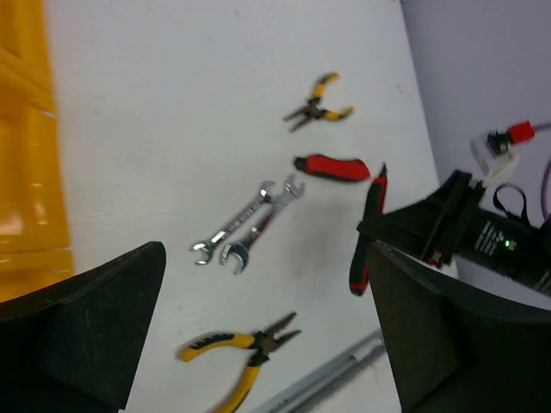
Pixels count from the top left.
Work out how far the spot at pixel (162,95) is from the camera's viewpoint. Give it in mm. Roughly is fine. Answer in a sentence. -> The camera is 356 millimetres from the spot at pixel (162,95).
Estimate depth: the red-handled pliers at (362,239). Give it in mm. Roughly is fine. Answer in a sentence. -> It's about 359 millimetres away.
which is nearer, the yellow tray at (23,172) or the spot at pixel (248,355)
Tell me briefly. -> Going with the yellow tray at (23,172).
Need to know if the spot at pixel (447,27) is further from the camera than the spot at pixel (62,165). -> Yes
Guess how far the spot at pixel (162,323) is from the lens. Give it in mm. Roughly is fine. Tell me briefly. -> 318 millimetres from the camera.
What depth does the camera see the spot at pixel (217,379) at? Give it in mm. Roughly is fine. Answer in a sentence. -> It's roughly 345 millimetres from the lens.
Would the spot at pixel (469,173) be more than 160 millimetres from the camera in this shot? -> Yes
